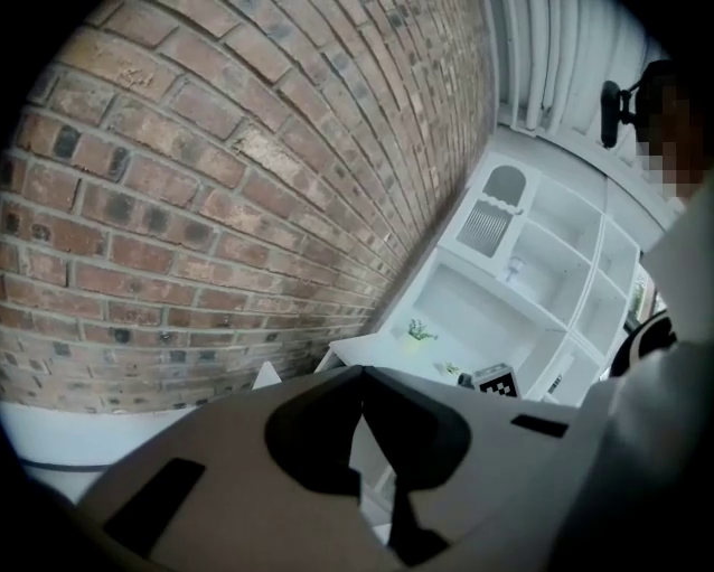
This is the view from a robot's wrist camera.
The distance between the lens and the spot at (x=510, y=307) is 72.7cm.
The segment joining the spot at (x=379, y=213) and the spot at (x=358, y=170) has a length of 17.6cm.
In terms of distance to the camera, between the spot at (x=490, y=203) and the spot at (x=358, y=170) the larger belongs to the spot at (x=490, y=203).
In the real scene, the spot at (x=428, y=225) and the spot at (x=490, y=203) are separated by 33.9cm, point to point.
